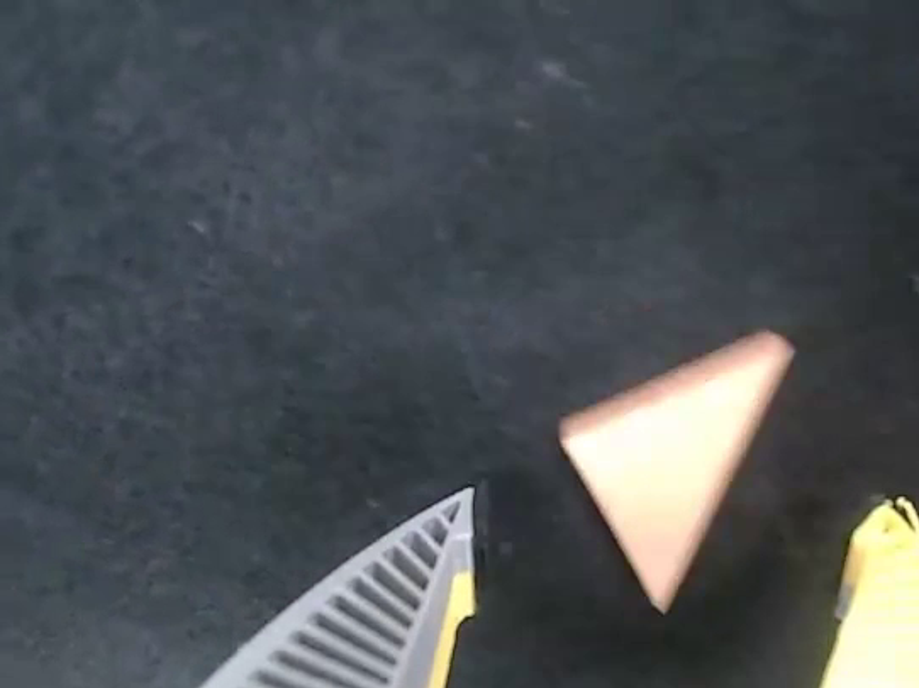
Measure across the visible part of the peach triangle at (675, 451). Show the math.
Actual size ≈ 2.6 cm
Edge pixels: (587, 408), (731, 478)
Apparent size = √((731 − 587)² + (478 − 408)²) = 160 px
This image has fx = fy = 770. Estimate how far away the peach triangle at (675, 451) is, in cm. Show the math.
Distance = focal length × actual size ÷ apparent size = 770 × 2.6 ÷ 160 = 12.5 cm
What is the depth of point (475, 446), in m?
0.125
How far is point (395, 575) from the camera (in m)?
0.103
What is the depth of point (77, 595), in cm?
13.6
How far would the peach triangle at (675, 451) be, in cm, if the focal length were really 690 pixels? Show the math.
Distance = focal length × actual size ÷ apparent size = 690 × 2.6 ÷ 160 = 11.2 cm
